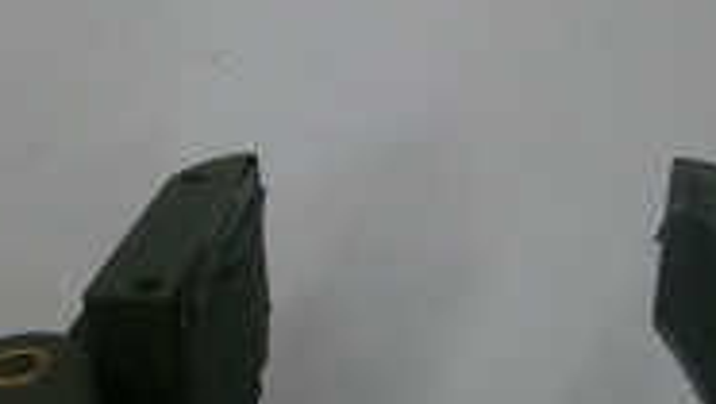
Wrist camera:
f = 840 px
Which is at less depth: the spot at [613, 228] or the spot at [171, 402]?
spot at [171, 402]
Assess if the spot at [513, 275] is at a larger distance from the camera than the spot at [179, 202]. (Y/N)
Y
The spot at [552, 136] to the spot at [613, 228], how far (centimeters)? Round it. Leave out the unit.
2
What's the camera's distance to the spot at [660, 136] (centimeters)? Round it. Leave out the unit.
17
Which one is deeper in the image, the spot at [98, 321] or the spot at [552, 136]?
spot at [552, 136]
